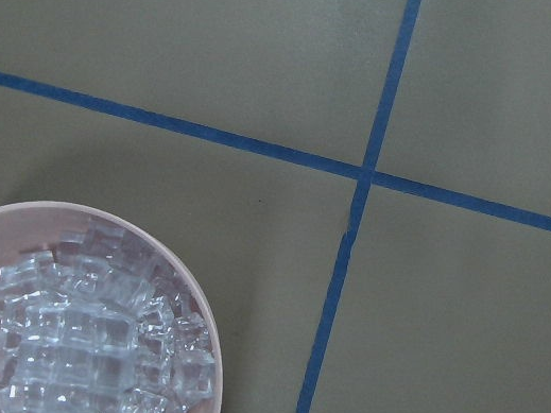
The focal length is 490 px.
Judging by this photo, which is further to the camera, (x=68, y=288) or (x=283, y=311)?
(x=283, y=311)

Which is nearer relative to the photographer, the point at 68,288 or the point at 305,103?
the point at 68,288

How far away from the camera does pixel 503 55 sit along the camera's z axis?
358 millimetres

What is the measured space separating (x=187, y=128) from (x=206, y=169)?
34 millimetres

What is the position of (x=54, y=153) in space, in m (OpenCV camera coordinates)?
(-0.168, -0.040, 0.380)

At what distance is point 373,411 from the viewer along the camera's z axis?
0.362 m

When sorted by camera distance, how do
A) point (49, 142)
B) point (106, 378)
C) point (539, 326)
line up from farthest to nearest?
1. point (49, 142)
2. point (539, 326)
3. point (106, 378)

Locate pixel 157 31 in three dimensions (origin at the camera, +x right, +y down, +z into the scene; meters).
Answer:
(-0.089, -0.133, 0.376)

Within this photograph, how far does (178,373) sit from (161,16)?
10.20 inches

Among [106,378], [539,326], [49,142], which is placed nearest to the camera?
[106,378]

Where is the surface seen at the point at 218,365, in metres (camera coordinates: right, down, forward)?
(-0.032, 0.089, 0.276)

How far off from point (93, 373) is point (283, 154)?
196 mm

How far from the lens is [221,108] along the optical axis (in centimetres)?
37.2

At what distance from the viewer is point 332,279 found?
36.5 cm

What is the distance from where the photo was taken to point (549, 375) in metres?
0.353

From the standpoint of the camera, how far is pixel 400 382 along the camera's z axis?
36.1 centimetres

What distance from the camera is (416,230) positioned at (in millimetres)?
361

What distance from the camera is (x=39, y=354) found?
316 millimetres

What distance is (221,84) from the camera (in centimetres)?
37.2

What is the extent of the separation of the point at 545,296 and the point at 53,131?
0.388m

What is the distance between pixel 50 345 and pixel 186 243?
11.1cm

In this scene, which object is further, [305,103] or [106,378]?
[305,103]

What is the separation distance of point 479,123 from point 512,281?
0.392 feet
